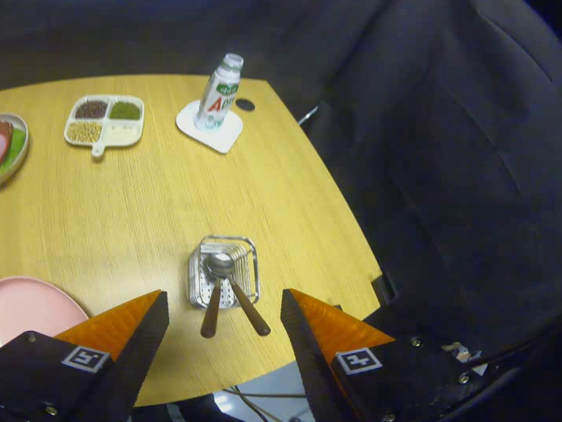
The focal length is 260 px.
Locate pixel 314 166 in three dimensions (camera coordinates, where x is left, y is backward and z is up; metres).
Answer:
(-0.093, -0.676, 0.132)

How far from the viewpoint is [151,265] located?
34.9 cm

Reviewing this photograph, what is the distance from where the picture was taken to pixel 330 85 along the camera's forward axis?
35.10 inches

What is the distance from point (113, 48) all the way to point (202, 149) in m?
0.394

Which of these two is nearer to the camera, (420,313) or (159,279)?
(159,279)

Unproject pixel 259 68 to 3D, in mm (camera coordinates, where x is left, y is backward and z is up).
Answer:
(49, -716, 523)

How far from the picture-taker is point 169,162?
46.0 cm

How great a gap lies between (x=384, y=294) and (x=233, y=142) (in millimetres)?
537

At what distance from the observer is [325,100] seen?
93.3 centimetres

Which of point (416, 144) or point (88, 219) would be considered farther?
point (416, 144)

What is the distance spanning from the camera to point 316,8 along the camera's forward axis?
1.699ft

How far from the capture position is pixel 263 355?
0.363 m

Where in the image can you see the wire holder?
(224,271)

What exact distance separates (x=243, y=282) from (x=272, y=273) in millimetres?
86

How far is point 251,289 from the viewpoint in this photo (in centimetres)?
38.2

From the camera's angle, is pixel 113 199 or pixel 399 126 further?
pixel 399 126

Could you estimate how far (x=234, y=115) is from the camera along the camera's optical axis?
0.614m

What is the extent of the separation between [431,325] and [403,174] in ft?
2.482
